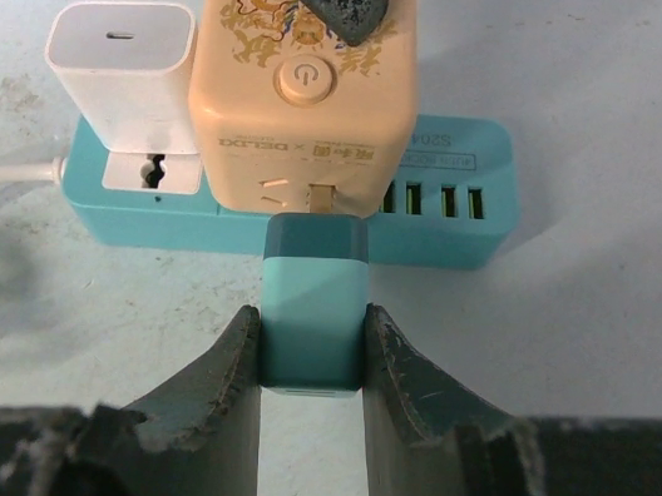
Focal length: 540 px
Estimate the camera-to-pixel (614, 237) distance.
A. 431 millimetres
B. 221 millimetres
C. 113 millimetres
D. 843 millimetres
B. 221 millimetres
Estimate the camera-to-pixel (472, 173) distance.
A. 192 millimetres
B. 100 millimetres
A. 192 millimetres
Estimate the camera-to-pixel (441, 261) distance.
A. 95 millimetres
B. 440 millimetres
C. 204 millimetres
C. 204 millimetres
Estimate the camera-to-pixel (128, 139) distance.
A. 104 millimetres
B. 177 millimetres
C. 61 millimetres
B. 177 millimetres
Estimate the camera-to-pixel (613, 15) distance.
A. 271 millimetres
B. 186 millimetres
A. 271 millimetres
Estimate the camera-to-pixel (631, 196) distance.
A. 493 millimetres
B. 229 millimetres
B. 229 millimetres
